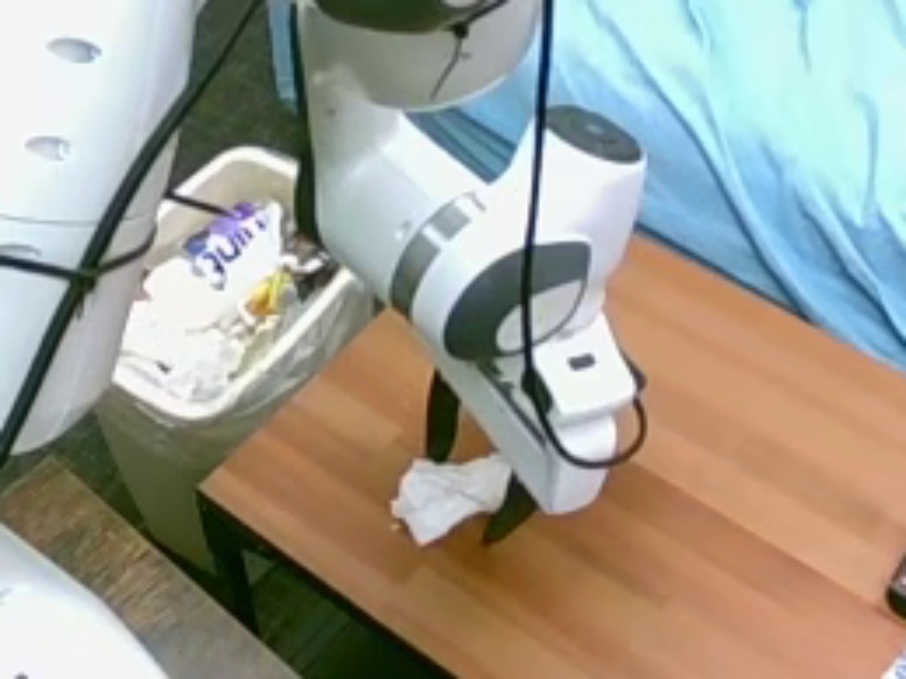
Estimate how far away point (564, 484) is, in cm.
90.7
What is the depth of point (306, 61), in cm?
74.7
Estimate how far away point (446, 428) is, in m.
1.051
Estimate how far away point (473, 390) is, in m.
0.988
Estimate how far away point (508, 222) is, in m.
0.798
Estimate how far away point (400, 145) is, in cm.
83.8
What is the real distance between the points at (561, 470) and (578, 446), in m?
0.020
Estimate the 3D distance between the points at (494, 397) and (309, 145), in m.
0.249
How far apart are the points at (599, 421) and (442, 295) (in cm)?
17.6
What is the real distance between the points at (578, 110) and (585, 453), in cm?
22.4
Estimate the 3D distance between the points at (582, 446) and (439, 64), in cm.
36.5
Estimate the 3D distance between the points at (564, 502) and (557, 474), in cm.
2.6
